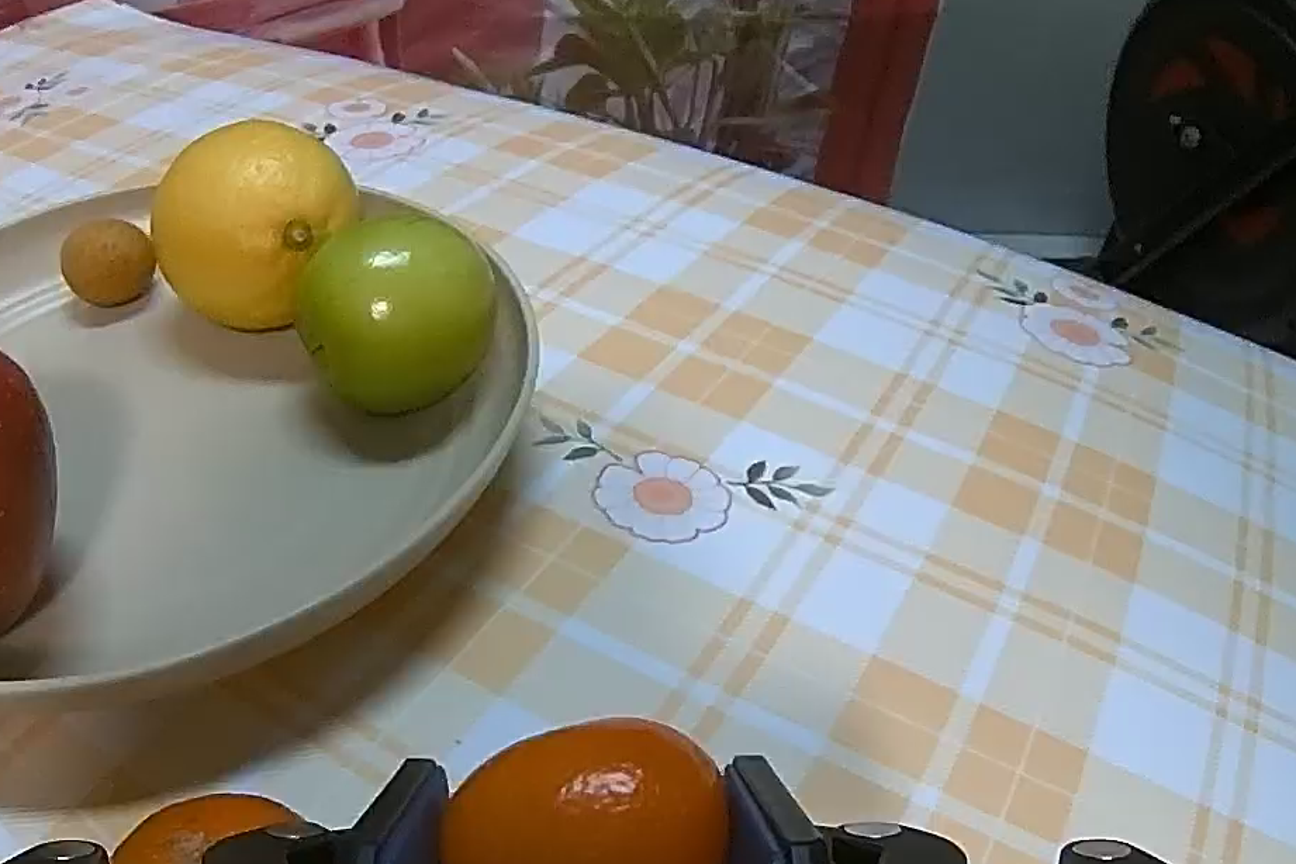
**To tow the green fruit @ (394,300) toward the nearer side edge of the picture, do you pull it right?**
No

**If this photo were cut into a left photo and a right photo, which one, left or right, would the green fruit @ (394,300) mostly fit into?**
Left

